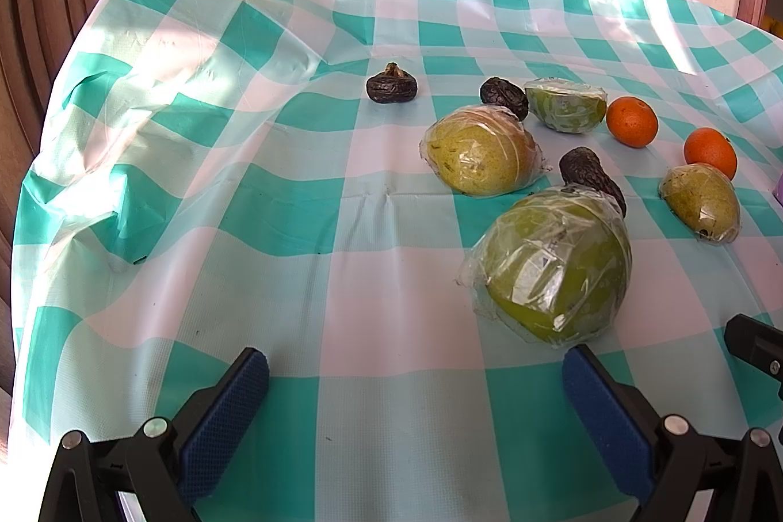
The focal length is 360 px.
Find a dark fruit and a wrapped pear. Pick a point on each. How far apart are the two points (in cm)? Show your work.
Dark fruit: pixel (591, 174), depth ~ 14.7 cm
Wrapped pear: pixel (481, 151), depth ~ 16.3 cm
Gap in the image plane ~ 5.1 cm
Depth gap = 16.3 - 14.7 = 1.6 cm
Straight-line distance = sqrt(gap in the image plane**2 + depth gap**2) = sqrt(5.1**2 + 1.6**2) = 5.3 cm
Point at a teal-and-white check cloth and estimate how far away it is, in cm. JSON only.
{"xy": [303, 220], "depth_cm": 16.4}
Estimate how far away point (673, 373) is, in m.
0.107
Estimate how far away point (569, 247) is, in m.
0.108
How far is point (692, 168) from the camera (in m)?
0.162
